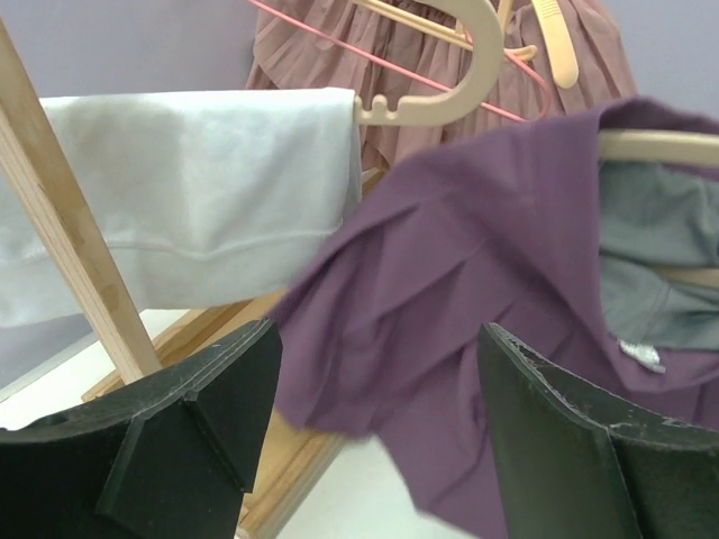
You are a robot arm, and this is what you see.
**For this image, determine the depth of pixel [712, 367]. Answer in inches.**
The camera is separated from pixel [712, 367] by 11.6 inches.

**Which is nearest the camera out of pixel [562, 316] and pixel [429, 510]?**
Pixel [562, 316] and pixel [429, 510] differ in depth, and the closer of them is pixel [562, 316].

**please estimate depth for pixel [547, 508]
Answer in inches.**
Along the camera's viewing axis, pixel [547, 508] is 3.0 inches out.

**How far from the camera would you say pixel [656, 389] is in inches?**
The camera sees pixel [656, 389] at a depth of 11.5 inches.

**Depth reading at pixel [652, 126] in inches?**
The distance from the camera to pixel [652, 126] is 10.8 inches.

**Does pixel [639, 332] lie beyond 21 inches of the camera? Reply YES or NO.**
NO

